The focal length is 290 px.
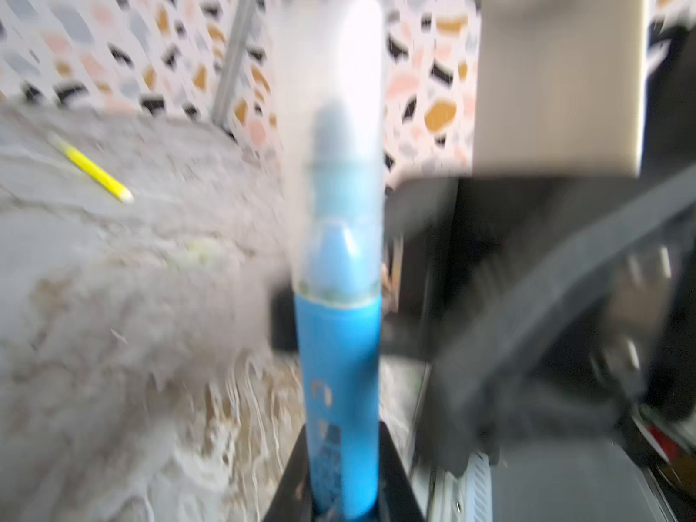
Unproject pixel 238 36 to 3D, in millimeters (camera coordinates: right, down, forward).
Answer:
(-256, -489, 711)

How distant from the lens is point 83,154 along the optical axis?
17.15 inches

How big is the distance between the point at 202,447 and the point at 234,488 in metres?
0.04

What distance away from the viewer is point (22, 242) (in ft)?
0.98

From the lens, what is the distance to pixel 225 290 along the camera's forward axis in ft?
1.27

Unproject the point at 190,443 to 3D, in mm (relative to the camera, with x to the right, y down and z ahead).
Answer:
(-135, 146, 247)

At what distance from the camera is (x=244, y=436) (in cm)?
27.3

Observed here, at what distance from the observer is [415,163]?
0.67 metres

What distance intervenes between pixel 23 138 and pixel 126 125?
6.60 inches

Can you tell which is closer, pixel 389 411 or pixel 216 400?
pixel 216 400

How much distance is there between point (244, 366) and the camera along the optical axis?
323 mm

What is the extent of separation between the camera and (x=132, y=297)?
0.32m

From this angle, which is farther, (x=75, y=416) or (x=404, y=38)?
(x=404, y=38)

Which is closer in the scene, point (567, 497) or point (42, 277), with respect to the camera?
point (42, 277)

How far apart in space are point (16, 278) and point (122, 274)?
79mm

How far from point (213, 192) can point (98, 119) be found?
0.710ft

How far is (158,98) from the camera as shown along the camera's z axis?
65.6cm

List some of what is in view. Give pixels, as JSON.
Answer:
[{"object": "blue pen", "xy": [339, 407]}, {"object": "cloudy clear cap", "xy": [334, 135]}]
